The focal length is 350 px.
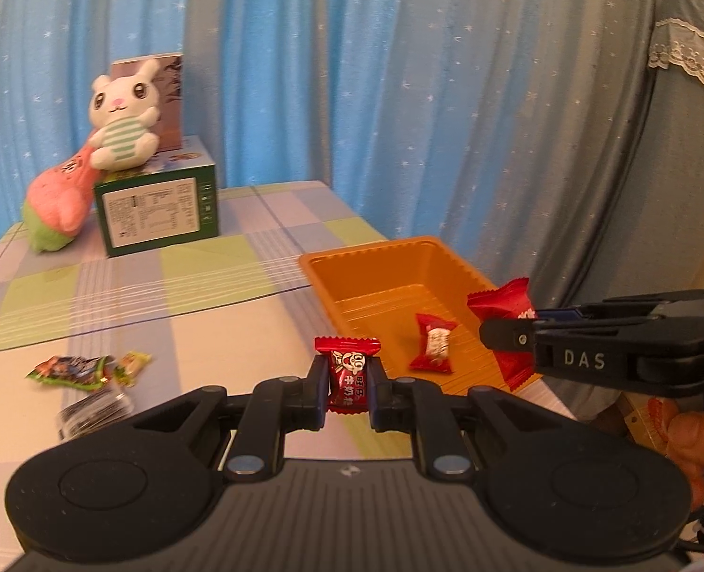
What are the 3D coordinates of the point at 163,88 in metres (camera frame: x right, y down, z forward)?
(-0.327, -0.341, 0.479)

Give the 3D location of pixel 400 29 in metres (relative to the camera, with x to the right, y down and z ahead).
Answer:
(0.119, -0.613, 0.678)

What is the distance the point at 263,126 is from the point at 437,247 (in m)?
0.577

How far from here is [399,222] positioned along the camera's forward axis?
969 millimetres

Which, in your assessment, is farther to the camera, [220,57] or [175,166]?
[220,57]

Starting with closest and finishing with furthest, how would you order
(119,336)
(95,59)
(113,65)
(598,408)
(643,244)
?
1. (119,336)
2. (113,65)
3. (95,59)
4. (643,244)
5. (598,408)

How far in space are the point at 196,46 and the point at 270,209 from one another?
1.303 feet

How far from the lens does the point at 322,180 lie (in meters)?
0.826

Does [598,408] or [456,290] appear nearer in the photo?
[456,290]

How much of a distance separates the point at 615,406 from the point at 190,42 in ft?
5.996

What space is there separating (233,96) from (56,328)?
62.0 cm

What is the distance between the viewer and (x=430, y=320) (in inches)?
15.30

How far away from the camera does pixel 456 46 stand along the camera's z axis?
0.709 metres

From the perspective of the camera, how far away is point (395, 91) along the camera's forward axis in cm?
77.7

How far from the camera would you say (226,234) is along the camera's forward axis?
567mm

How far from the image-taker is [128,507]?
0.138 feet

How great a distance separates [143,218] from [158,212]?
27 mm

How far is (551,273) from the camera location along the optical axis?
121.3 cm

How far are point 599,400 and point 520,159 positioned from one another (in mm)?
954

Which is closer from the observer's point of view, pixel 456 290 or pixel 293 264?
pixel 456 290

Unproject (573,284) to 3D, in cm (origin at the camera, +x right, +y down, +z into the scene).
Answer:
(86.3, -0.2, 118.3)

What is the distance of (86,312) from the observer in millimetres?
369

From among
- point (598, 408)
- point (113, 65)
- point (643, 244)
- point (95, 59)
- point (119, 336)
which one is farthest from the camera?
point (598, 408)
